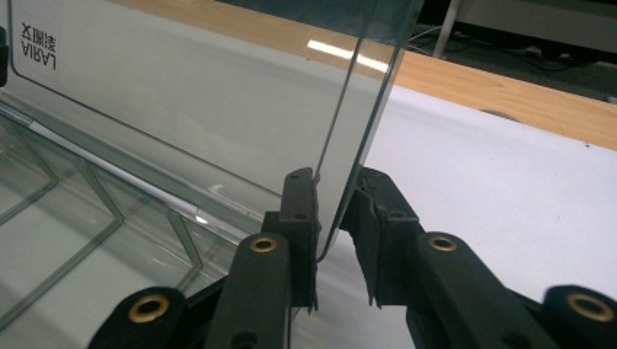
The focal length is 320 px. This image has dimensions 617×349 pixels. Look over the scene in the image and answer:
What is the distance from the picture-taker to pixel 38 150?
14.5 centimetres

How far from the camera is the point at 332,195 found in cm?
9.5

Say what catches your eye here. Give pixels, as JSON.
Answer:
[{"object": "lid", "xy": [219, 109]}]

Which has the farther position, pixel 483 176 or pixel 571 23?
pixel 571 23

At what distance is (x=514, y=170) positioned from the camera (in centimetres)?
18.4

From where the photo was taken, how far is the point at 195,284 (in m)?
0.13

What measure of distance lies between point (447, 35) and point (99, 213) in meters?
1.52

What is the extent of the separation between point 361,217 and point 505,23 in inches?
62.24

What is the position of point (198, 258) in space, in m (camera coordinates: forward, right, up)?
(0.130, -0.045, -0.034)

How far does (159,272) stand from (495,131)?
210 mm

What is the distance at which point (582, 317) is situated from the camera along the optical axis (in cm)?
5.2

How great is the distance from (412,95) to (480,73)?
110 millimetres

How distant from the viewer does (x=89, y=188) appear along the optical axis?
16.1 cm

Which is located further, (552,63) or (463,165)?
(552,63)

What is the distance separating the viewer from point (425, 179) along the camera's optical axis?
0.18m

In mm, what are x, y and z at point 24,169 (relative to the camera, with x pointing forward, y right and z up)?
(170, -154, 3)

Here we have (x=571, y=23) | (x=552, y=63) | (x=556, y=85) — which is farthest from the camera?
(x=552, y=63)

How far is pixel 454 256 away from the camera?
0.07 meters
